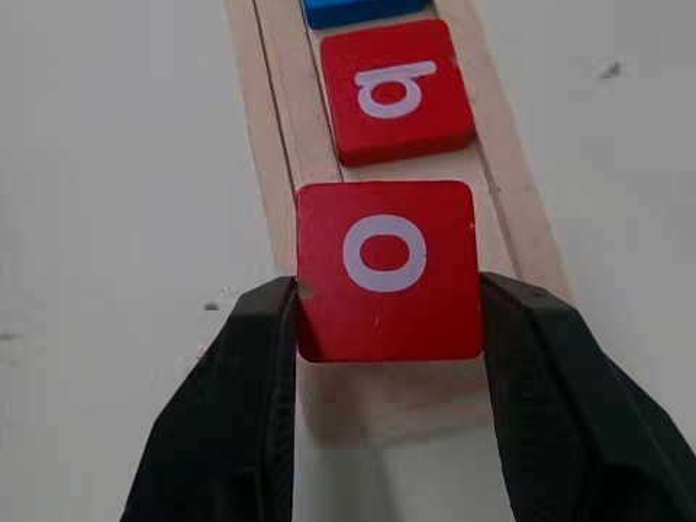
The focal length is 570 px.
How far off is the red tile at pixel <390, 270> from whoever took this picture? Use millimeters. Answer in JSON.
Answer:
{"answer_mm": 97}
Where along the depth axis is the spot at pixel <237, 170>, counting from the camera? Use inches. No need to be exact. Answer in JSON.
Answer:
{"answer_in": 6}
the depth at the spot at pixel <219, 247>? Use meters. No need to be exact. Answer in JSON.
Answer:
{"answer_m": 0.15}
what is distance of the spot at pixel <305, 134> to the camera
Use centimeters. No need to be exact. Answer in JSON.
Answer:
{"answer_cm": 14}
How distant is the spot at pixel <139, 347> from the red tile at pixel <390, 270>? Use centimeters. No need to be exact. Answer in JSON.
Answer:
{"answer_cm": 8}
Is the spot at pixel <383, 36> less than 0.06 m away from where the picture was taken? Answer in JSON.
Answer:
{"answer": false}
